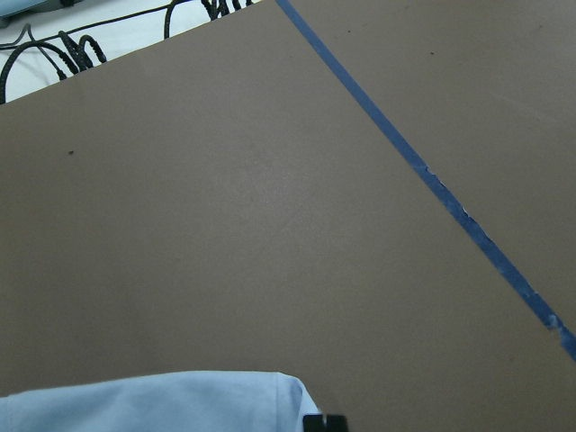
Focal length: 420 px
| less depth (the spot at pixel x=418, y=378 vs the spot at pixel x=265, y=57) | spot at pixel x=418, y=378 |
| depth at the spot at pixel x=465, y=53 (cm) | 34.3 |
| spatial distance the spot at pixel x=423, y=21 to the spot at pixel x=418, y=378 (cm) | 29.6 |
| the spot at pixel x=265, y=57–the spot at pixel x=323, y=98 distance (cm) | 6.8 |
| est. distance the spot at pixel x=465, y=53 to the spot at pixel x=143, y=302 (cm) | 31.3 |
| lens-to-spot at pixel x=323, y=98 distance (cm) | 32.7 |
